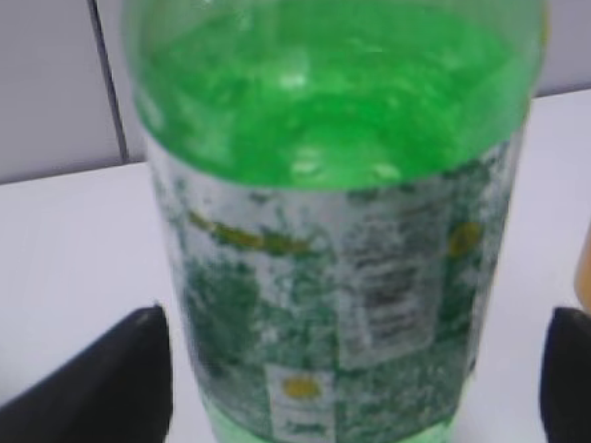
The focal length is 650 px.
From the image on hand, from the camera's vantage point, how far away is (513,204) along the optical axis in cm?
29.3

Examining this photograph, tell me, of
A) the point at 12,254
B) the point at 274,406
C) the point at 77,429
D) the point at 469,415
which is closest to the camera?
the point at 77,429

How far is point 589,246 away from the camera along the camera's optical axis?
242mm

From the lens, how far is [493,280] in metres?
0.252

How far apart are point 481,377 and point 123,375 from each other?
155 mm

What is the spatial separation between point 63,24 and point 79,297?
0.127m

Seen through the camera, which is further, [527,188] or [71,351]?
[527,188]

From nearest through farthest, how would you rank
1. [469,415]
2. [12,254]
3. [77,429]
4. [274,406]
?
1. [77,429]
2. [274,406]
3. [469,415]
4. [12,254]

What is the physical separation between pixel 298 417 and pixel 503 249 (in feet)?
0.609

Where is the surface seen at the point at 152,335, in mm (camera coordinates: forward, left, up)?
(109, 23, -18)

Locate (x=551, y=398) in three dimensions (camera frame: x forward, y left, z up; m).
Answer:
(0.115, -0.045, -0.031)

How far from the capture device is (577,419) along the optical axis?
4.11 inches

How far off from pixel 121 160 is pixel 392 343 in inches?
10.52

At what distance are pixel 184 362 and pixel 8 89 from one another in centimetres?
16.4

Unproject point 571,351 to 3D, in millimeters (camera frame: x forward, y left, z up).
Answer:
(105, -45, -21)

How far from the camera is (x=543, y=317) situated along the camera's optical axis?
243 mm

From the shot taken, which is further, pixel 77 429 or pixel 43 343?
pixel 43 343

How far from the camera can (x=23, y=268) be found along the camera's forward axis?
0.858ft

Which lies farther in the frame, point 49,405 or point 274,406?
point 274,406

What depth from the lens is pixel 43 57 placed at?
0.997ft

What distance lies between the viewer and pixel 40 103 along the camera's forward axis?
0.317 meters

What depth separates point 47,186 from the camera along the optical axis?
300mm

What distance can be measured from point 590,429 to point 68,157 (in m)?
0.289
